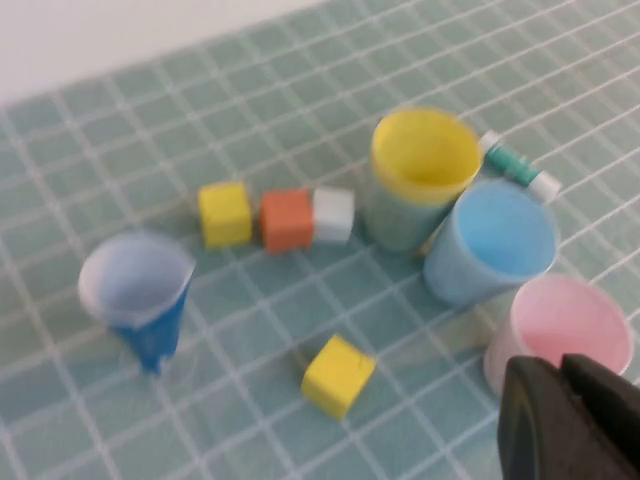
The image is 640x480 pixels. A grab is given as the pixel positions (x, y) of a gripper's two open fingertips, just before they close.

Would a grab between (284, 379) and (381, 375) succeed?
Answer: Yes

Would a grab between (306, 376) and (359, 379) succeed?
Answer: No

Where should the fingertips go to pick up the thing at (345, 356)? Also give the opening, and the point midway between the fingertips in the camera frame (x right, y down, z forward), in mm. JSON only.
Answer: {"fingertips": [[300, 361], [369, 409]], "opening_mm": 58, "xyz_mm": [9, 97, 426]}

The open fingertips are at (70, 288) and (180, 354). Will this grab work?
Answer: Yes

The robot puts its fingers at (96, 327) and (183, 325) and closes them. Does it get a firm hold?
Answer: No

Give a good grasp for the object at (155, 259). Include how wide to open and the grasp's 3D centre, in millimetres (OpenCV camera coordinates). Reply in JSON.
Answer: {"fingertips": [[67, 321], [212, 284]], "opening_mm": 79, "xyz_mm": [-100, 31, 341]}

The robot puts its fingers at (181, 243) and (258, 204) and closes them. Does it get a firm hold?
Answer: No

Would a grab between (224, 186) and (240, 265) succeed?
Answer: Yes

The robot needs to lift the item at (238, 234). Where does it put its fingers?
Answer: [[204, 271], [247, 186]]

